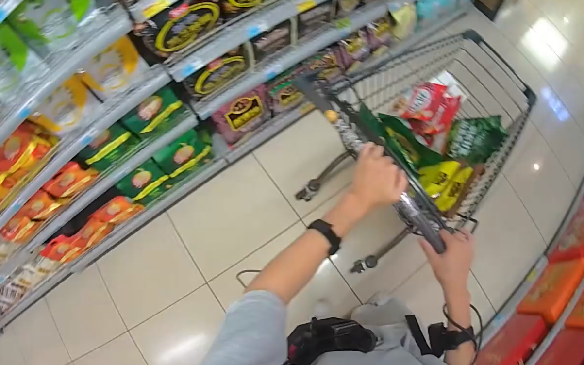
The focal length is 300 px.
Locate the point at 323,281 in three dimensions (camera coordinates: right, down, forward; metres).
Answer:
(0.168, 0.502, 1.465)

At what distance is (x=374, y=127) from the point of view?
32.56 inches

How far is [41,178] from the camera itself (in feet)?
2.986

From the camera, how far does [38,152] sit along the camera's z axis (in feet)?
2.700

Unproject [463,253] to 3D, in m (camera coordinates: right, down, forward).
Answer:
(0.323, 0.130, 0.482)

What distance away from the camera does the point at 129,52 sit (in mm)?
814

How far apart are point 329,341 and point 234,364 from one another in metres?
0.355

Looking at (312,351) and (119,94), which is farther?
(119,94)

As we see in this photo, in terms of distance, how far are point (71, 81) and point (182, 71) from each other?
16.25 inches

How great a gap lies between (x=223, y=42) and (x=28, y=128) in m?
0.801

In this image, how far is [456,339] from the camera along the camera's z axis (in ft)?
1.317

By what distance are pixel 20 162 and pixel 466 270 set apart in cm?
140.5

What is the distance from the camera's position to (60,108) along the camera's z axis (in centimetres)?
81.0

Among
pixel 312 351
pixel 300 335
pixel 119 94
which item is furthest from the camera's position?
pixel 119 94

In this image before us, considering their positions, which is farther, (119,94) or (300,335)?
(119,94)

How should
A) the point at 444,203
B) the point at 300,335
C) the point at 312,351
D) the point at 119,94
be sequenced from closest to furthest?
the point at 312,351 < the point at 300,335 < the point at 444,203 < the point at 119,94

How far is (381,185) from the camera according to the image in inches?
20.58

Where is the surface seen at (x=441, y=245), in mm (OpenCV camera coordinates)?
(280, 115, 500)

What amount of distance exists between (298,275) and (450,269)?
0.285 meters

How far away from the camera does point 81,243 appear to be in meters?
1.298

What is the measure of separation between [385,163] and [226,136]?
1.032 meters

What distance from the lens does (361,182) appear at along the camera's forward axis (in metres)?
0.537
